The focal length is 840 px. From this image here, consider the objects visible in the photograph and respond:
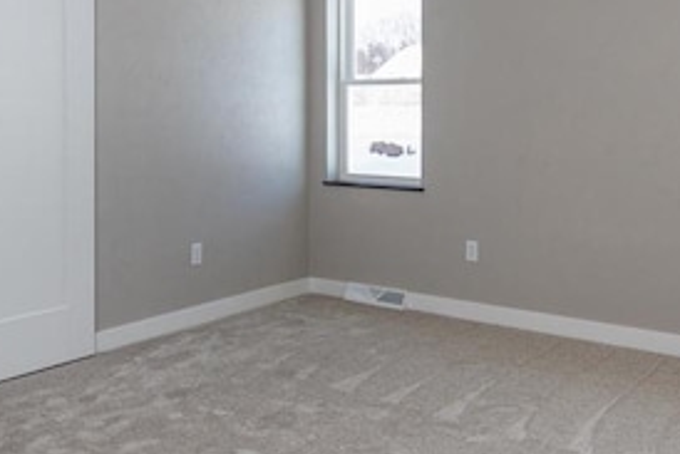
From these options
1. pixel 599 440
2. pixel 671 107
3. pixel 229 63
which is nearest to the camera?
pixel 599 440

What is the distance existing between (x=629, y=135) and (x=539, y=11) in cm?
88

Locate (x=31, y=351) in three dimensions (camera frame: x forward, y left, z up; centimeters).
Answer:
(423, 149, -58)

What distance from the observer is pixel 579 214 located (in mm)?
4733

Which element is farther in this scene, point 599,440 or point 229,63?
point 229,63

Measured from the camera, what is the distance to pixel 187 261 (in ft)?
16.5

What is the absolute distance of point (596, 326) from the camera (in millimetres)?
4725

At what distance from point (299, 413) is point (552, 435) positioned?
1039 millimetres

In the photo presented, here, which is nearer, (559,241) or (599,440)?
(599,440)

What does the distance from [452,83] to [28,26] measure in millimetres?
2474

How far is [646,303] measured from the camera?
4551 millimetres

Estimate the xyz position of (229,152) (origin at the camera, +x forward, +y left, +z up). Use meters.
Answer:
(5.23, 0.68, 0.47)

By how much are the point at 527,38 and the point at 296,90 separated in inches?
66.1

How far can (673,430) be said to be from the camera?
346cm

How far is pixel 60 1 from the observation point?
415cm

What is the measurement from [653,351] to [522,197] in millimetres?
1090

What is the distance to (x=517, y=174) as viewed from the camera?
495cm

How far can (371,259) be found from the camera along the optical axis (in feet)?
18.6

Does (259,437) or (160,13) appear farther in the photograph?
(160,13)

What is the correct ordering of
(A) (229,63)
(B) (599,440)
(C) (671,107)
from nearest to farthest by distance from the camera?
1. (B) (599,440)
2. (C) (671,107)
3. (A) (229,63)

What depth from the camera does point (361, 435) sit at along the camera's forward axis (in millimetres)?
3450

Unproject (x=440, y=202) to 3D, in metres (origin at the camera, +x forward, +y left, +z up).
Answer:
(5.29, -0.63, 0.17)

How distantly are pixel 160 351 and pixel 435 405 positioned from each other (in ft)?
5.18
